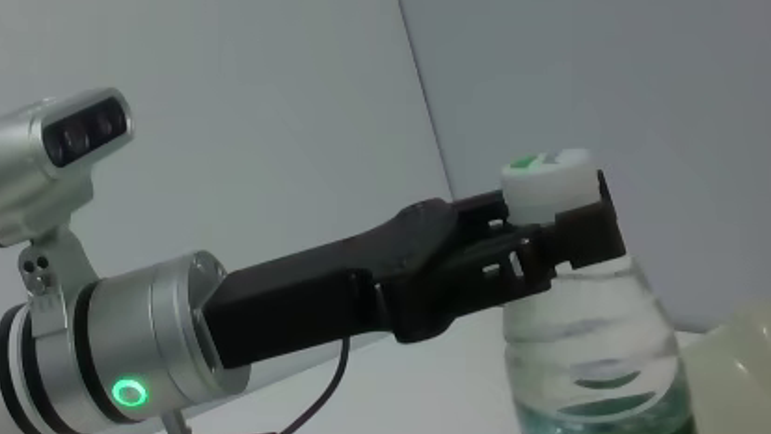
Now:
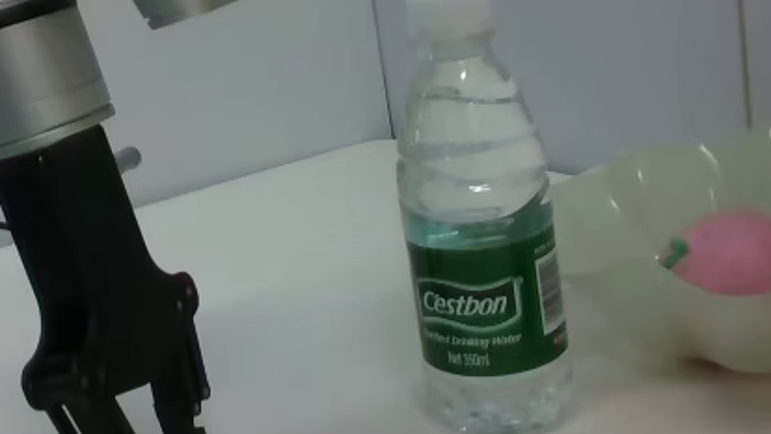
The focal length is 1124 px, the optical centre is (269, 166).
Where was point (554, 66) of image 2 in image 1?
[645, 220]
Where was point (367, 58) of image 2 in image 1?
hidden
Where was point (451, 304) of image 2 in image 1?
out of view
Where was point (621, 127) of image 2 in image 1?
[730, 280]
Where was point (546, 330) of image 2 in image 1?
out of view
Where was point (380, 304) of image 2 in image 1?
out of view
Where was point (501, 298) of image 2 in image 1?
out of view
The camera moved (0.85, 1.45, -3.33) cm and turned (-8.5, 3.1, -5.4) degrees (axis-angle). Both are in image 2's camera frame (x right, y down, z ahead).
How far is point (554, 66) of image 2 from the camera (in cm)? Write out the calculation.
Same point in image 1: (645, 220)
Lens distortion: small
With the camera's turn undone = (645, 220) rotated by (8.5, -3.1, 5.4) degrees = (580, 85)
Shift in x = 580 - 554 = 26 px
Pixels from centre = 580 - 269 = 311 px
Depth = (focal length × move right - pixels from centre × move ahead) / shift = (1124 × 0.85 - 311 × (-3.33)) / 26 = (955.4 - (-1035.63)) / 26 = 1991.03 / 26 = 76.6 cm
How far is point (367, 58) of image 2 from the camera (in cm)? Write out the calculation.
Same point in image 1: hidden, so can't triangulate
Depth by eye ≈ 98.0 cm
